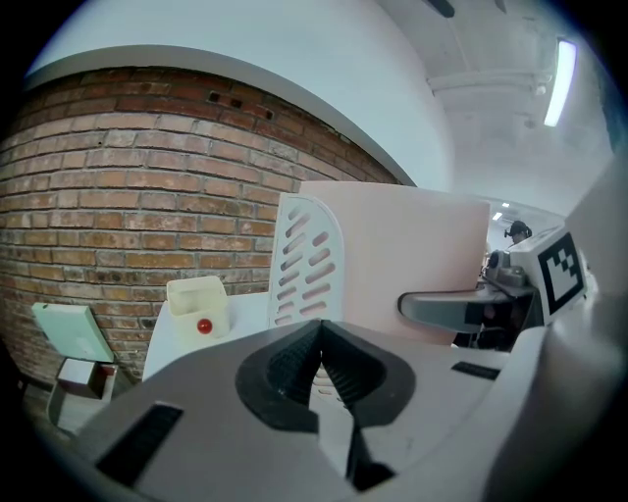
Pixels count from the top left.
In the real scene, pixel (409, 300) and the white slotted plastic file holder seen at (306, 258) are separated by 11.9 cm, point to point.
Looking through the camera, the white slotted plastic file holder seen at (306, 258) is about 17.7 cm away.
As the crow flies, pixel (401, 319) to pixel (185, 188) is 55.8 cm.
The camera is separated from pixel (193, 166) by 31.8 cm.
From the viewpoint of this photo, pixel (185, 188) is 32.3 cm away.
